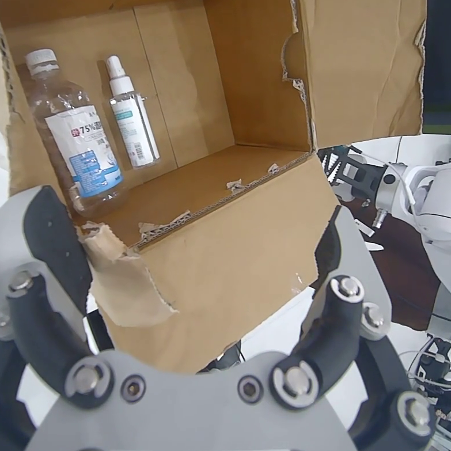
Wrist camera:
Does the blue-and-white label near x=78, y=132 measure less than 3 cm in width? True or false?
False
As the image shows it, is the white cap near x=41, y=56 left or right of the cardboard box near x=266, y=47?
left
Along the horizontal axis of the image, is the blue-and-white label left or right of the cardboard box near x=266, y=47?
left
